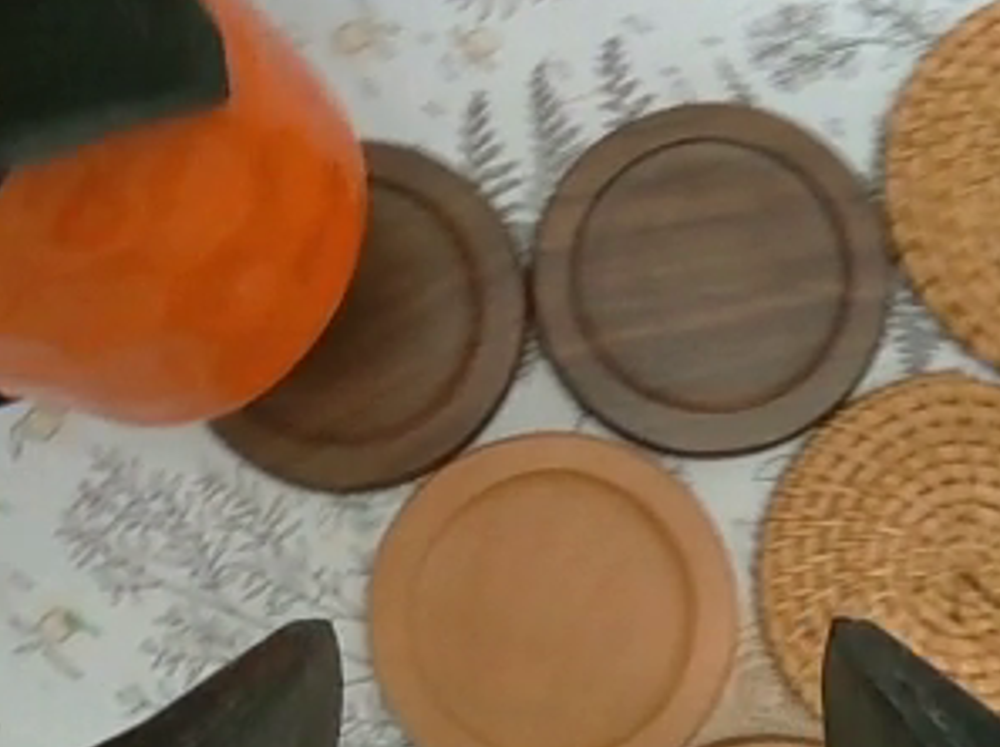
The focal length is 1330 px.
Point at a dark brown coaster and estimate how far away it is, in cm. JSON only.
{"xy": [712, 274], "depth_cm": 32.9}
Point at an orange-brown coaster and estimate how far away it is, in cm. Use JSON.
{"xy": [557, 593], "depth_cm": 32.2}
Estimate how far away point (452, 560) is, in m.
0.32
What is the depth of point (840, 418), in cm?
32.5
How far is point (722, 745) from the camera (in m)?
0.32
